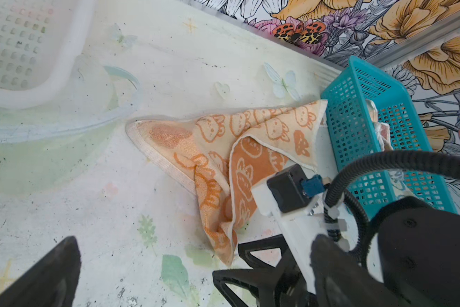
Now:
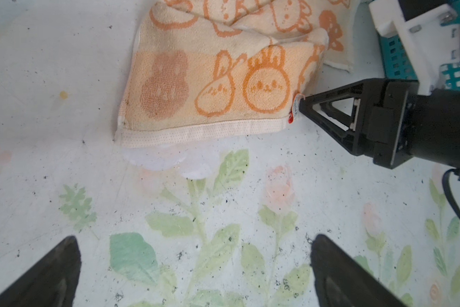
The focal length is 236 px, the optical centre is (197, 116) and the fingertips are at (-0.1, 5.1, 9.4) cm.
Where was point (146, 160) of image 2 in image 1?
[187, 208]
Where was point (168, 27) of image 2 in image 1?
[208, 129]
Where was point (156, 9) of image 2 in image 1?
[202, 118]
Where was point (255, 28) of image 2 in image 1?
[256, 136]
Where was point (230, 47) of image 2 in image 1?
[241, 145]
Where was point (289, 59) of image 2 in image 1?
[275, 158]
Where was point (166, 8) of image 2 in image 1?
[208, 118]
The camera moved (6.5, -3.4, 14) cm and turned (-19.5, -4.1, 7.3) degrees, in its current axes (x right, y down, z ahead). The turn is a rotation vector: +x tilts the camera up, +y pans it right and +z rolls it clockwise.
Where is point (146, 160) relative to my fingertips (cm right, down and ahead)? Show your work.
In image 1: (187, 208)
Lens distortion: small
Corrected for the turn = (187, 208) rotated by (19.5, 4.1, -7.3) degrees = (210, 123)
Shift in x = 210 - 146 = 64 px
Pixels from centre = 210 - 197 = 13 px
Depth = (focal length × move right - pixels from centre × move ahead) / shift = (236 × 6.5 - 13 × 14) / 64 = (1534 - 182) / 64 = 1352 / 64 = 21.1 cm
Right of the camera ≈ -4.5 cm
Down from the camera ≈ 3.7 cm
From the fingertips = (right, down, depth) - fingertips = (-4.5, 3.7, 21.1) - (-0.1, 5.1, 9.4) = (-4.4, -1.4, 11.7) cm
Would closing now pinch that exact spot? no
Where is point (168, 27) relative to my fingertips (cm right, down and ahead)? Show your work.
In image 1: (208, 129)
Lens distortion: small
Corrected for the turn = (208, 129) rotated by (19.5, 4.1, -7.3) degrees = (222, 44)
Shift in x = 222 - 168 = 54 px
Pixels from centre = 222 - 197 = 25 px
Depth = (focal length × move right - pixels from centre × move ahead) / shift = (236 × 6.5 - 25 × 14) / 54 = (1534 - 350) / 54 = 1184 / 54 = 21.9 cm
Right of the camera ≈ -2.7 cm
Down from the camera ≈ -7.7 cm
From the fingertips = (right, down, depth) - fingertips = (-2.7, -7.7, 21.9) - (-0.1, 5.1, 9.4) = (-2.6, -12.8, 12.5) cm
Would closing now pinch that exact spot? no
